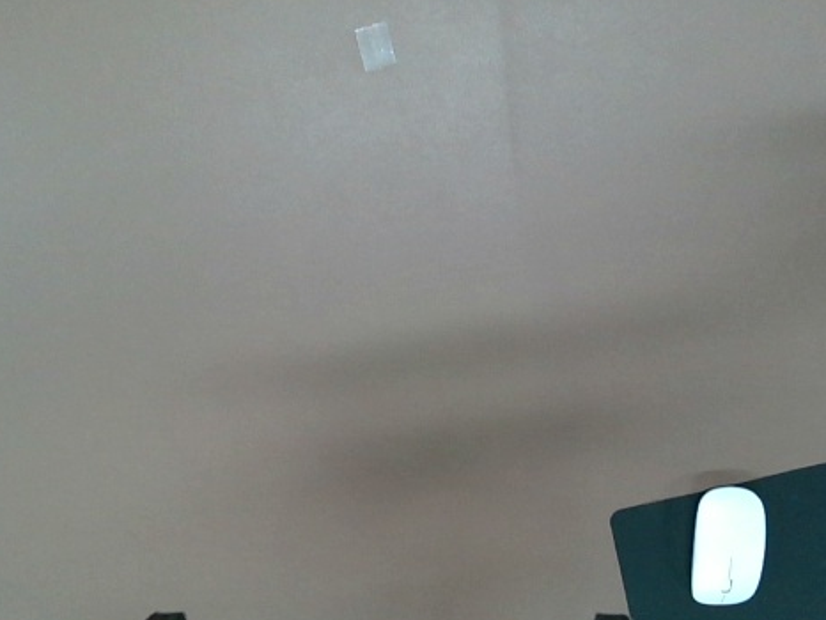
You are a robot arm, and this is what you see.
So how far away from us is the white mouse at [731, 535] in this picture (m)?
Roughly 0.576 m.
What's the actual width across the white mouse at [731, 535] (m)?
Roughly 0.059 m.
